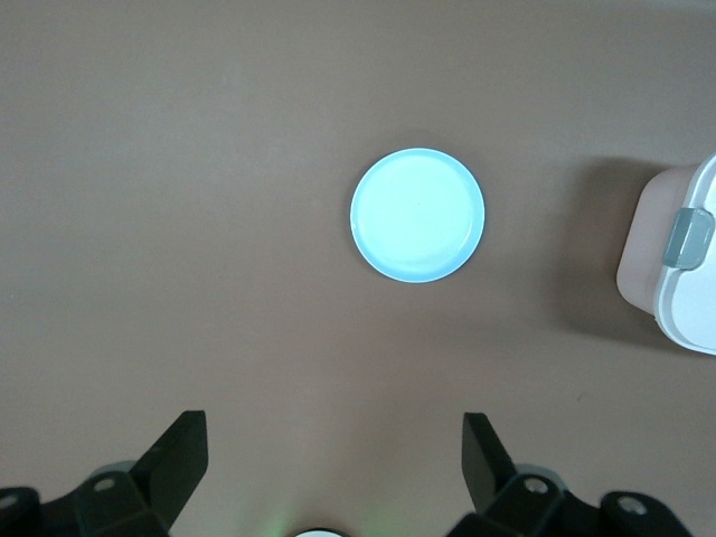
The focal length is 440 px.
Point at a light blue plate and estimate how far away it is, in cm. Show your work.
Location: (418, 204)
Endpoints: (417, 148), (417, 282)
Span in pixels = 282 - 148 = 134 px
Physical span ~ 18.7 cm
Depth = focal length * physical span / span in pixels = 440 * 18.7 / 134 = 61.4 cm
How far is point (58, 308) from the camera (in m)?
0.66
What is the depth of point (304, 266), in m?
0.64
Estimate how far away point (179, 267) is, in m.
0.65
